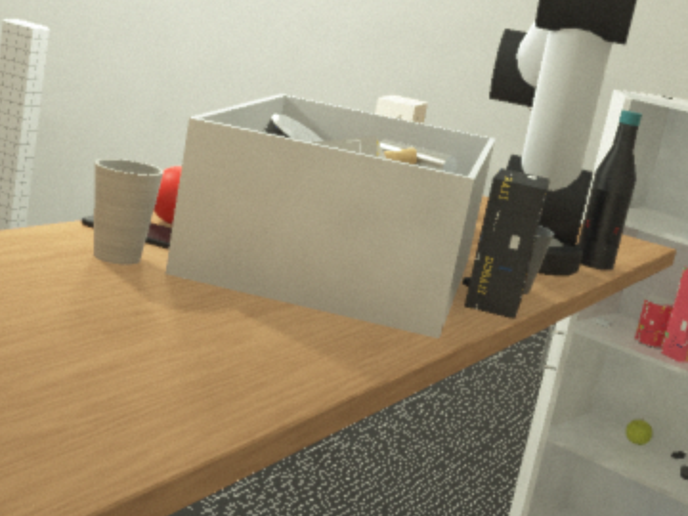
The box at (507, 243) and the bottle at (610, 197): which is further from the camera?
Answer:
bottle
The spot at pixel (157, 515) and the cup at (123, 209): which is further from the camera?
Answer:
cup at (123, 209)
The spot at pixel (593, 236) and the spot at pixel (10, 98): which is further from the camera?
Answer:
spot at pixel (10, 98)
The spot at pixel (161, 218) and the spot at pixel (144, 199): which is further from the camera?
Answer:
spot at pixel (161, 218)
